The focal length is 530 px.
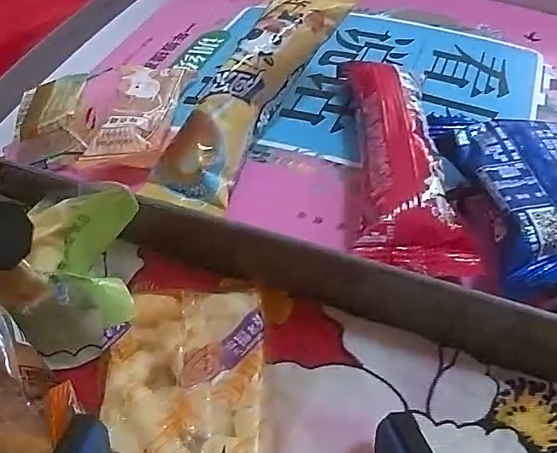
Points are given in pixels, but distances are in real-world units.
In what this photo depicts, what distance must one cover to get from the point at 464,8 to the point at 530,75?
0.07 meters

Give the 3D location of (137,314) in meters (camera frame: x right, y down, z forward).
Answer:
(-0.039, 0.024, 0.139)

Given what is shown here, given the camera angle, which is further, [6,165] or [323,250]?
[6,165]

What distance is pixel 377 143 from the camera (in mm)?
168

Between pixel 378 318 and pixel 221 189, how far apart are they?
0.230ft

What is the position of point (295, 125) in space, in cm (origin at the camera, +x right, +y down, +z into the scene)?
(0.7, -4.2, 21.5)

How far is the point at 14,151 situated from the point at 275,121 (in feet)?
0.39

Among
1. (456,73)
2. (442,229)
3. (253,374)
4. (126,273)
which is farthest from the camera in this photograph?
(456,73)

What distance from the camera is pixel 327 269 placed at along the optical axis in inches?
5.55

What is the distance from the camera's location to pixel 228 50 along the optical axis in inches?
10.36

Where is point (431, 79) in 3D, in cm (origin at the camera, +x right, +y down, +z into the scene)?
(6.9, -6.8, 22.5)

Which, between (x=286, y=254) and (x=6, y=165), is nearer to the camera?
(x=286, y=254)

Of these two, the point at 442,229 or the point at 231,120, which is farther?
the point at 231,120

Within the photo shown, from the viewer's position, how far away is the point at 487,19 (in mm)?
255

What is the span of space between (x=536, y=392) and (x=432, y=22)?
0.20 metres

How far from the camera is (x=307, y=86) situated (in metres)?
0.23

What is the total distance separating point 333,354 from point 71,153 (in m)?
0.14

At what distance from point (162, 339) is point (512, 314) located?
0.09 meters

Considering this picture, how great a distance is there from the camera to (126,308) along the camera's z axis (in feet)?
0.45

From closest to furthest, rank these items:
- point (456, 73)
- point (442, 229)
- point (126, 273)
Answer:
point (442, 229), point (126, 273), point (456, 73)

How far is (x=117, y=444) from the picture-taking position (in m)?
0.12

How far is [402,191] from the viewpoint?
5.92 inches

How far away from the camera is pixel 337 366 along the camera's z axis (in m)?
0.15
